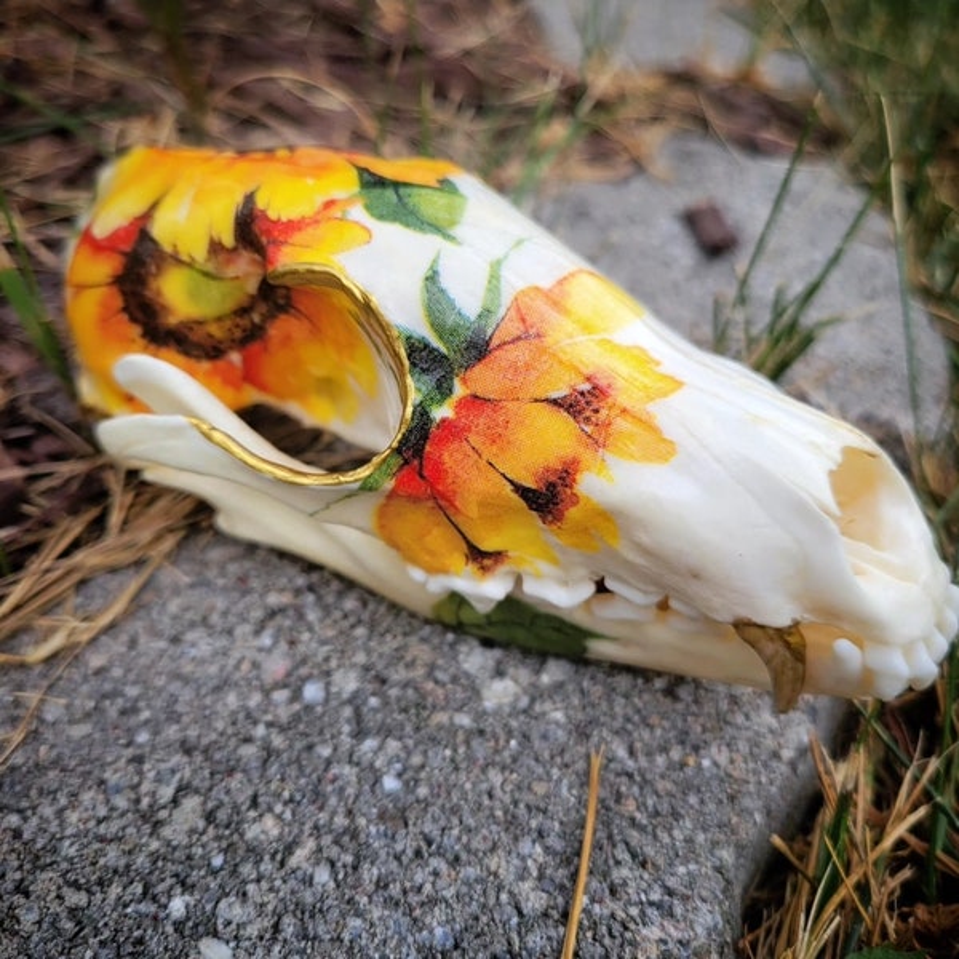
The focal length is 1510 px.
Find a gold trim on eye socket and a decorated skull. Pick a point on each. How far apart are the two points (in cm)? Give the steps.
Gold trim on eye socket: pixel (382, 349), depth ≈ 20.8 cm
Decorated skull: pixel (489, 424), depth ≈ 20.1 cm
Gap across the image ≈ 1.8 cm
Depth gap = 20.8 - 20.1 = 0.7 cm
Total distance = √(gap across the image² + depth gap²) = √(1.8² + 0.7²) = 1.9 cm
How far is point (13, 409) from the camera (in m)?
0.246
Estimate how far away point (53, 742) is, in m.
0.216
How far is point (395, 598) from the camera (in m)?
0.229
